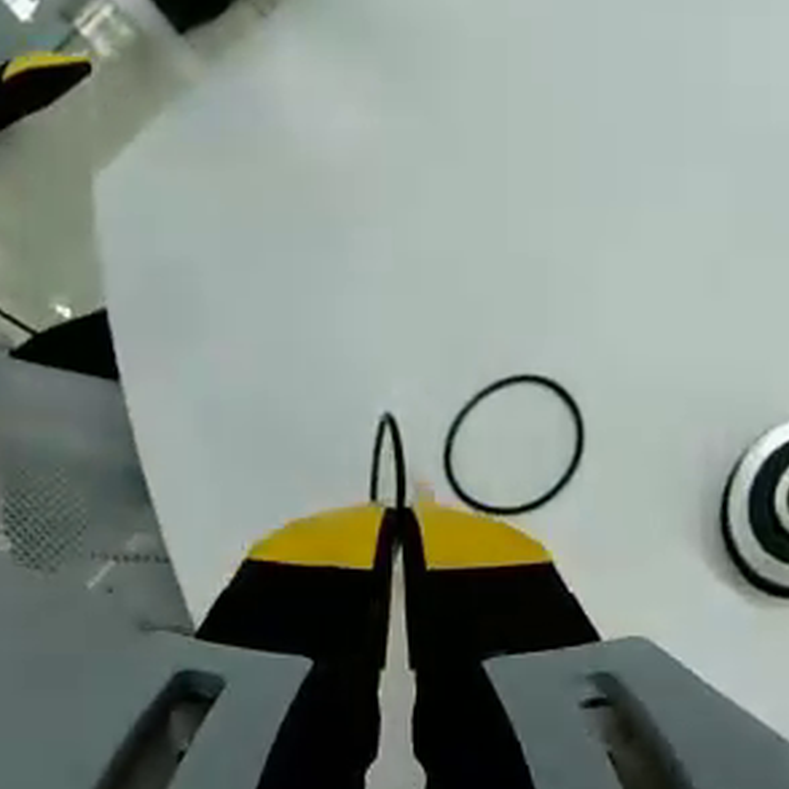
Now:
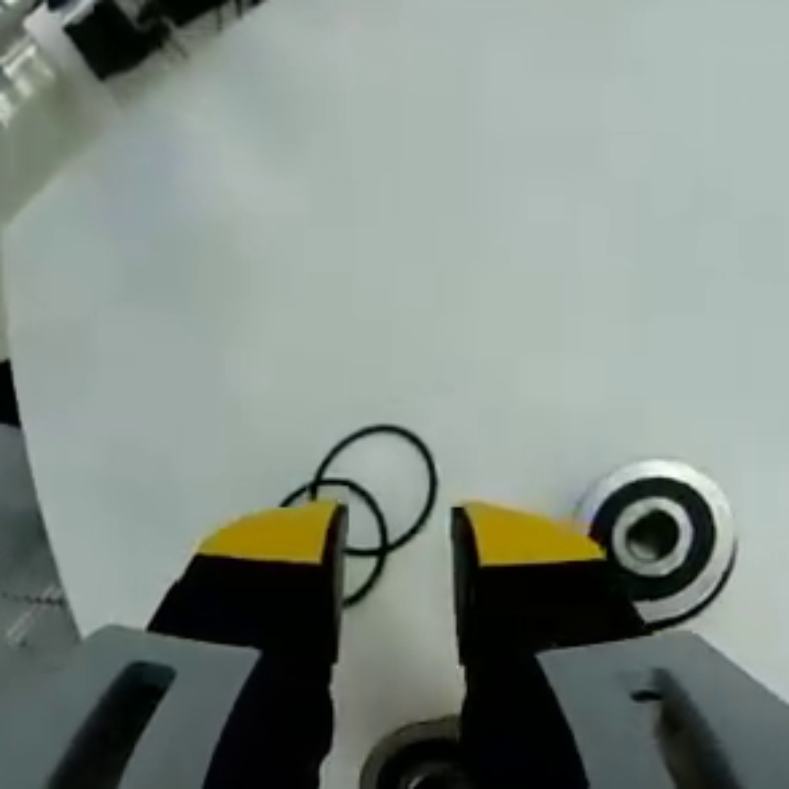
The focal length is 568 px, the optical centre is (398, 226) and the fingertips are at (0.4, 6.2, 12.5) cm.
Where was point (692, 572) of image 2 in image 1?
out of view
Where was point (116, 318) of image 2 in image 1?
[221, 267]
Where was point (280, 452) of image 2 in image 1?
[407, 402]
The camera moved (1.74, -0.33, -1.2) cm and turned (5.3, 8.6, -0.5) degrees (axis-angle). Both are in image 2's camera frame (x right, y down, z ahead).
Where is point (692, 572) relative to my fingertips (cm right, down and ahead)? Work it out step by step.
Same point in image 1: out of view, so can't triangulate
Depth by eye ≈ 10.0 cm
Right of the camera ≈ 6.7 cm
Down from the camera ≈ 7.9 cm
Offset = (right, down, depth) - fingertips = (6.7, 7.9, 10.0) - (0.4, 6.2, 12.5) = (6.3, 1.7, -2.5) cm
Is that point where the fingertips would close? no
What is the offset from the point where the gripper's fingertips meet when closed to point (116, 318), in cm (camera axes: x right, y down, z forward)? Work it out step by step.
Same point in image 1: (221, 267)
Lens distortion: too large to triangulate
Depth by eye ≈ 27.7 cm
Right of the camera ≈ -15.2 cm
Down from the camera ≈ 4.9 cm
Offset = (right, down, depth) - fingertips = (-15.2, 4.9, 27.7) - (0.4, 6.2, 12.5) = (-15.6, -1.3, 15.2) cm
Is that point where the fingertips would close? no
